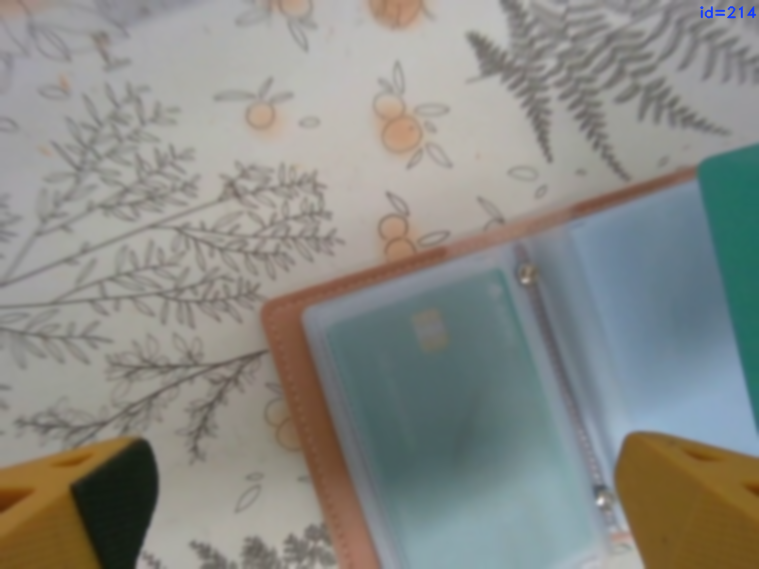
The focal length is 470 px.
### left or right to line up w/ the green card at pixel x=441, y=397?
right

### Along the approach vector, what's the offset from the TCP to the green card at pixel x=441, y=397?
around 36 mm

